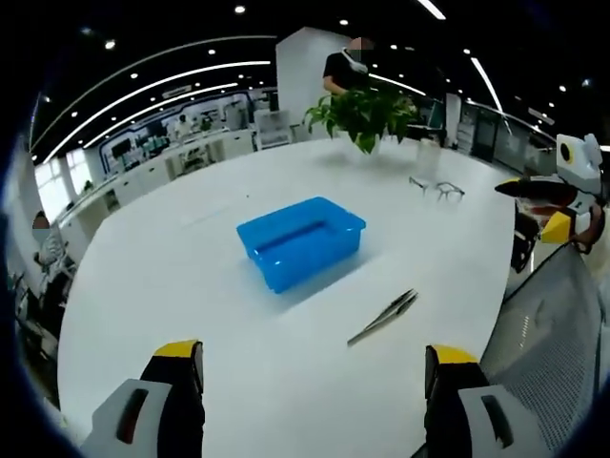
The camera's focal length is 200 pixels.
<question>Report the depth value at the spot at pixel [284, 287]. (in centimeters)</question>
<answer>26.8</answer>
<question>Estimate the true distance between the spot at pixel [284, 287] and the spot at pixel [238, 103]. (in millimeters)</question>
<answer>6096</answer>
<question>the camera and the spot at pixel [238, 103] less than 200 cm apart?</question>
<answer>No</answer>
